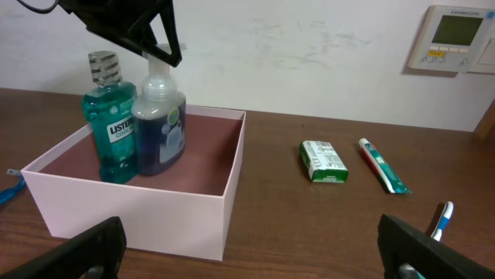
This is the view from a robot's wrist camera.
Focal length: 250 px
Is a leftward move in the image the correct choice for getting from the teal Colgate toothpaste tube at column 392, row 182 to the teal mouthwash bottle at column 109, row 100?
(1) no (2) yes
(2)
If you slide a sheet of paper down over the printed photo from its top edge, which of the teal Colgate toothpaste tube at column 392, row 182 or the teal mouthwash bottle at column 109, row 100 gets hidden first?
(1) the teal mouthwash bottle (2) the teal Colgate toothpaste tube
(1)
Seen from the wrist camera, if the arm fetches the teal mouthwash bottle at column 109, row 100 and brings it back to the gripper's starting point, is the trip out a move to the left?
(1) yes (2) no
(1)
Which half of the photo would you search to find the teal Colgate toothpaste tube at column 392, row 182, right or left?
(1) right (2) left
(1)
